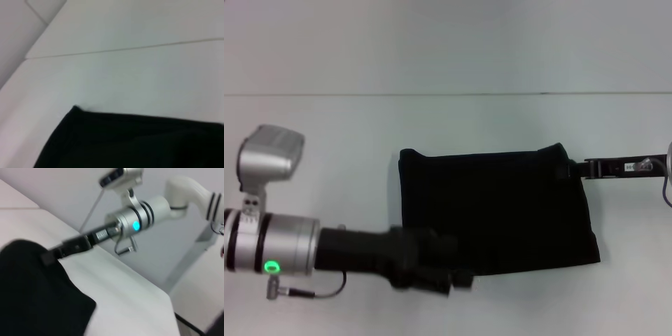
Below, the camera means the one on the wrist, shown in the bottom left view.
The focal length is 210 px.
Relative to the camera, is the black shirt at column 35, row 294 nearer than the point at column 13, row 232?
yes
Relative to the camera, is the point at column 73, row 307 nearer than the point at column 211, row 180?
yes
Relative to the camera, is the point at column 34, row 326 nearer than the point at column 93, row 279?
yes
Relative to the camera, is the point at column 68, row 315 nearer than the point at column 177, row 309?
yes
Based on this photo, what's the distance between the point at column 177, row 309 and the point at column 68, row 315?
It's about 2.413 meters.
